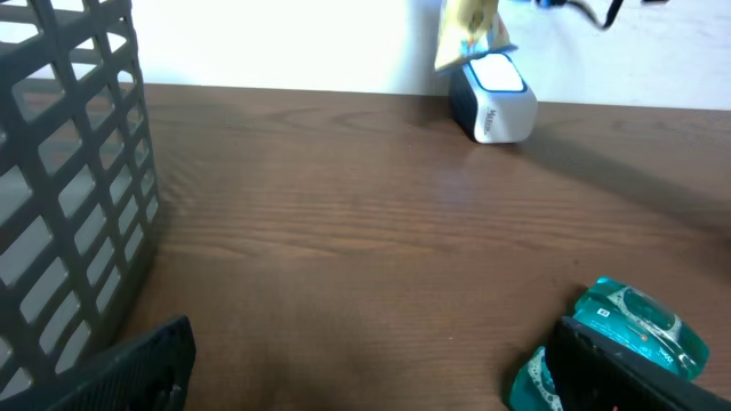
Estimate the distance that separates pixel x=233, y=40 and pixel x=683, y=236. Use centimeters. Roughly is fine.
59 cm
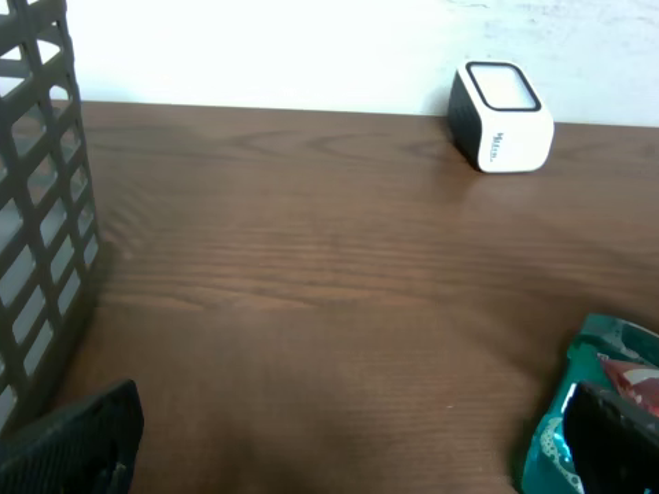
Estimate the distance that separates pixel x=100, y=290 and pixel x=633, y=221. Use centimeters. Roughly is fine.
48 cm
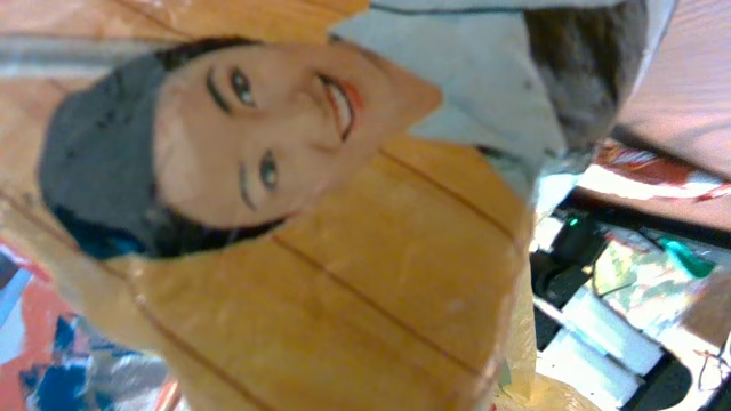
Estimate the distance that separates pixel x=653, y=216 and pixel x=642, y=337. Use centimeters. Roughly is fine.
25 cm
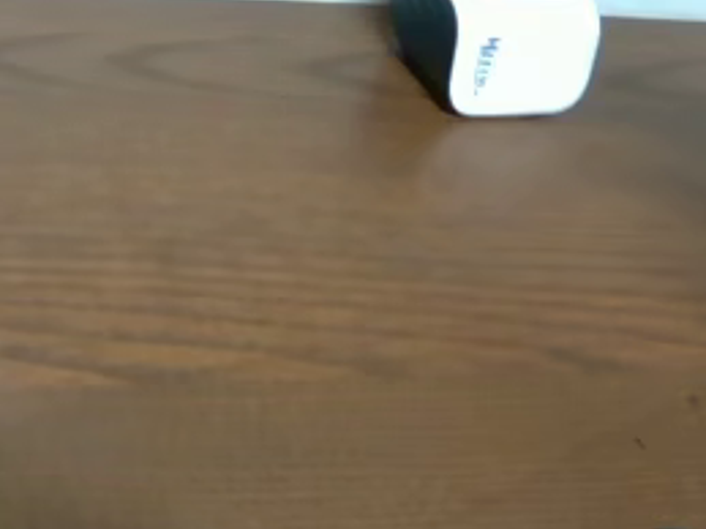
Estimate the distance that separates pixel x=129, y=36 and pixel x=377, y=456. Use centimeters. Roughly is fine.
32 cm
